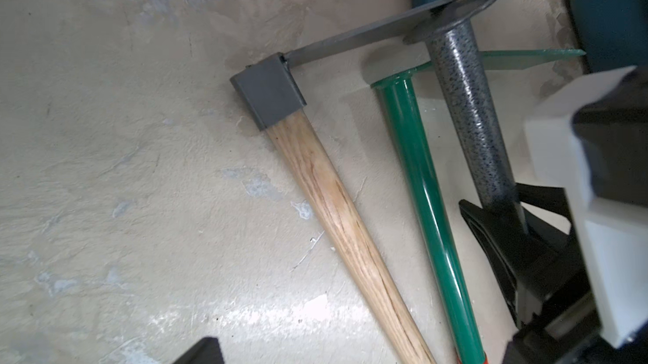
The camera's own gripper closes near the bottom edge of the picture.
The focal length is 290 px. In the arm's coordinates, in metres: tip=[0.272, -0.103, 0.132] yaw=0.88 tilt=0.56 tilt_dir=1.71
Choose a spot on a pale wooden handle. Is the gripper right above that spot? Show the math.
Pale wooden handle: at (293, 136)
Where the gripper would land: (301, 256)
Offset right in the image: about -0.009 m
Offset up in the image: about 0.073 m
Image right, in the arm's axes = (cos(yaw), sin(yaw)) = (cos(0.88), sin(0.88)) = (0.637, 0.771)
Image up, in the arm's axes = (-sin(yaw), cos(yaw)) = (-0.771, 0.637)
Move = offset right * image right + offset up * image up = -0.009 * (0.637, 0.771) + 0.073 * (-0.771, 0.637) = (-0.062, 0.040) m
Goal = tip + move = (0.272, -0.103) + (-0.062, 0.040) = (0.210, -0.063) m
Distance to move = sqrt((-0.062)^2 + 0.040^2) = 0.074 m
Lined up (within 0.02 m)? 0.074 >= 0.02, so no
